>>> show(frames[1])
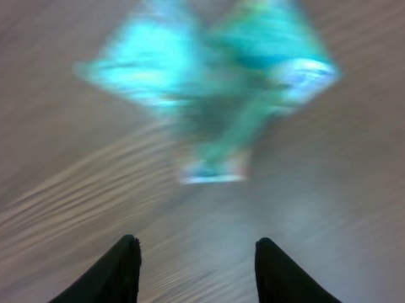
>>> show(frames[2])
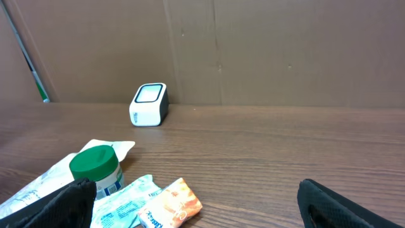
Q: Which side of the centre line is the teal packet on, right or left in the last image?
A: left
